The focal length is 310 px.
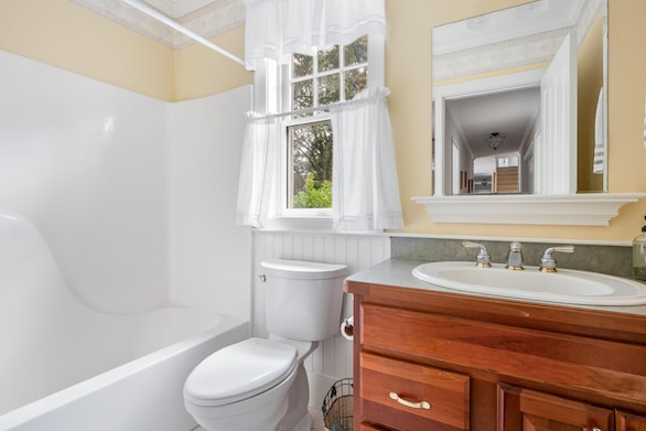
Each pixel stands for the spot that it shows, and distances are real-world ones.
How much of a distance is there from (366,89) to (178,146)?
4.80 ft

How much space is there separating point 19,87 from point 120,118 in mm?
491

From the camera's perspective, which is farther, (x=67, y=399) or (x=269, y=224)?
(x=269, y=224)

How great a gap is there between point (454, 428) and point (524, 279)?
0.57 m

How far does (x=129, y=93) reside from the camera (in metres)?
2.05

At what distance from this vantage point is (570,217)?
120 cm

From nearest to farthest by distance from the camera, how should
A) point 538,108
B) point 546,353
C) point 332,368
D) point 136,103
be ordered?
1. point 546,353
2. point 538,108
3. point 332,368
4. point 136,103

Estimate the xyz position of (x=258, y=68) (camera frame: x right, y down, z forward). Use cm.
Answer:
(-39, -89, 189)

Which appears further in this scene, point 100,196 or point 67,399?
point 100,196

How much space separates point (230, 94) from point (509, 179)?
5.45 ft

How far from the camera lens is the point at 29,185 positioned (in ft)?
5.48

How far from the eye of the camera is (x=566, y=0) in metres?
1.21

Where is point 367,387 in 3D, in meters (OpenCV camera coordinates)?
(0.14, 0.56, 1.03)

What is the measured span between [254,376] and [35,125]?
1.75 m

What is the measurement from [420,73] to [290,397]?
1.67 meters

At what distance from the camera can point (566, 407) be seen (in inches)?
30.7

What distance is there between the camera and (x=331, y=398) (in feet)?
5.09

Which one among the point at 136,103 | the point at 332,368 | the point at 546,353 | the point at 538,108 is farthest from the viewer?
the point at 136,103

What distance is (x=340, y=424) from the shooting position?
1.45 metres

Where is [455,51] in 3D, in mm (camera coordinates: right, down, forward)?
(597, -741, 1400)

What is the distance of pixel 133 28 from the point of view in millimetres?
2118

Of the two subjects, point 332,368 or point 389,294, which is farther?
point 332,368

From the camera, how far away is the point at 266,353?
4.70 ft
